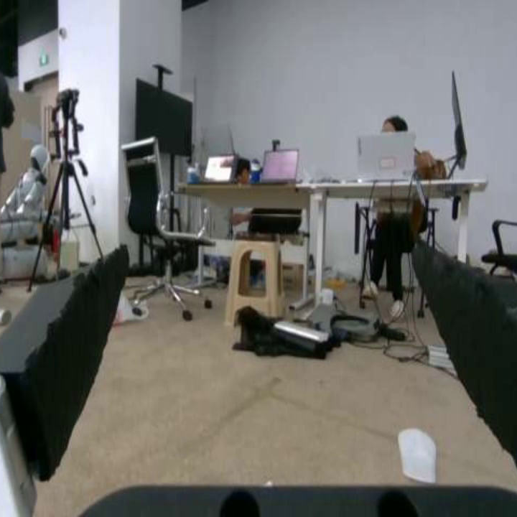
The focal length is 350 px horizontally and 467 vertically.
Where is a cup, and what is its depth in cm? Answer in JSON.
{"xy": [418, 454], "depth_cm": 104.3}
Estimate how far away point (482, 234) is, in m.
3.670
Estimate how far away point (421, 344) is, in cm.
206.1
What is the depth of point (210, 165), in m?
3.292
